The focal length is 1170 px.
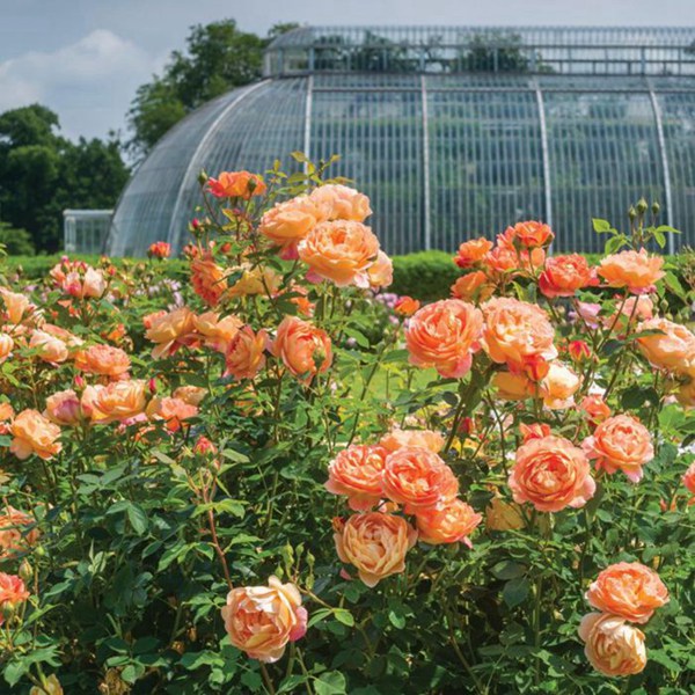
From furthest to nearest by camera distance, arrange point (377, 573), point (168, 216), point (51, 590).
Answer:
point (168, 216) > point (51, 590) > point (377, 573)

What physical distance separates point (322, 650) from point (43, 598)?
0.60m

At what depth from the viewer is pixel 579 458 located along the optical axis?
2.03 m

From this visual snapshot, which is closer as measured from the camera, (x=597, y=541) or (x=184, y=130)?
(x=597, y=541)

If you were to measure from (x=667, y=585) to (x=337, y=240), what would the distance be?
1018 millimetres

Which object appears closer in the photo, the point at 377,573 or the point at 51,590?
the point at 377,573

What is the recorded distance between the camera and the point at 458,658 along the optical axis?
2502mm

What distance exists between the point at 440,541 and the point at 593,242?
18.8 m

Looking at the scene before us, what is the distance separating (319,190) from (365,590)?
0.88 metres

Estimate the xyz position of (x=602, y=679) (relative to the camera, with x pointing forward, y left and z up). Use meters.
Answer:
(2.33, -0.51, -0.66)

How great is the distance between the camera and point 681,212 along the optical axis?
68.2 ft

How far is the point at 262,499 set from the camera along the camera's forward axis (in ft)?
8.34

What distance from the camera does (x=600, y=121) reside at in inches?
851

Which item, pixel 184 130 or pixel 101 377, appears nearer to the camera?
pixel 101 377

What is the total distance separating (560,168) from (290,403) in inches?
749

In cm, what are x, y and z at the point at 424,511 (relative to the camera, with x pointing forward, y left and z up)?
(206, -14, -29)

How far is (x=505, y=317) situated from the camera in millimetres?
2146

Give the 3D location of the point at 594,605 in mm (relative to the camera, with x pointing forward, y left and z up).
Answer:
(2039, -432, -451)

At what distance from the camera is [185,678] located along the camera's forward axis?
233 cm

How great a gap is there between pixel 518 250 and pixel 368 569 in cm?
103

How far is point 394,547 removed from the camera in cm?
204

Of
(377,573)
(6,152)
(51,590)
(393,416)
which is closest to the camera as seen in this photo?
(377,573)

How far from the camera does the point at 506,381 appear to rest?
2.25 m
